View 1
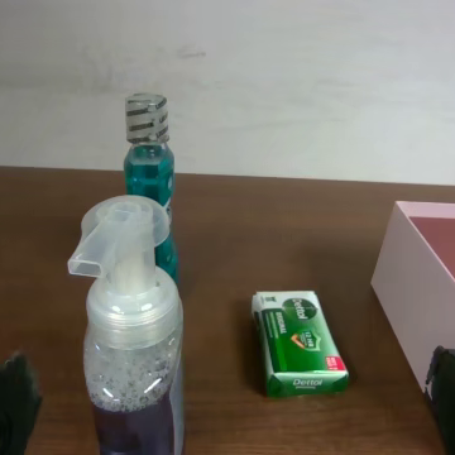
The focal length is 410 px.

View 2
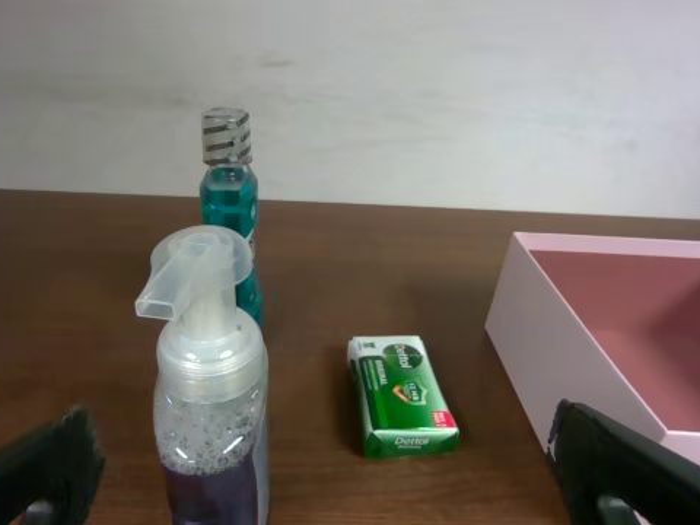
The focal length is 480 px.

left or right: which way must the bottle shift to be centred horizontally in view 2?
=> Right.
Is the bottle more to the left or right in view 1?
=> Left.
